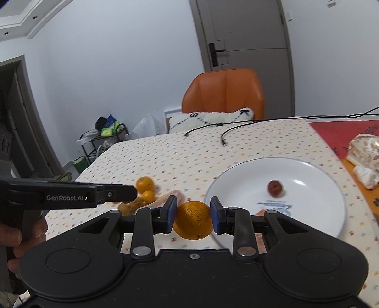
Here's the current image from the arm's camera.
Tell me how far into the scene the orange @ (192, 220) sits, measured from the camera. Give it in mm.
119 millimetres.
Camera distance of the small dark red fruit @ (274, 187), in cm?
25.4 centimetres.
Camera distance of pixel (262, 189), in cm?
28.1 centimetres.
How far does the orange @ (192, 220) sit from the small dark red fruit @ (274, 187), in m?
0.188 metres.
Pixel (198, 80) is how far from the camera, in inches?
38.7 inches.
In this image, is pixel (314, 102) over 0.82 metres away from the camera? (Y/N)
Y.
